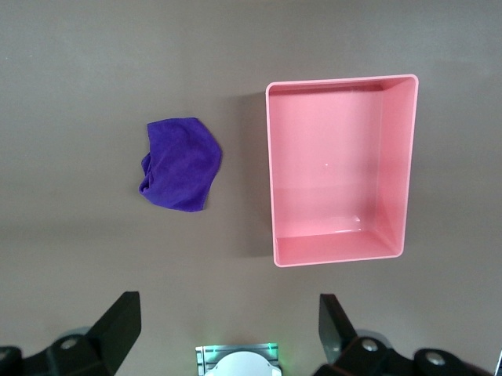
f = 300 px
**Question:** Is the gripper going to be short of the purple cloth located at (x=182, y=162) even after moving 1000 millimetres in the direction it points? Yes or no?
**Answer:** no

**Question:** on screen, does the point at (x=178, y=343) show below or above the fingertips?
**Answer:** below

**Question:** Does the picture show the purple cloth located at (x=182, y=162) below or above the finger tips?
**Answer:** above

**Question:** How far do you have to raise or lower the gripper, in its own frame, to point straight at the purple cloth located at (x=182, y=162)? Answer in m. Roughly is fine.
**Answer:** up 0.06 metres

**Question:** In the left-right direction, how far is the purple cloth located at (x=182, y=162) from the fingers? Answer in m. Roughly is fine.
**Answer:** left 0.12 metres

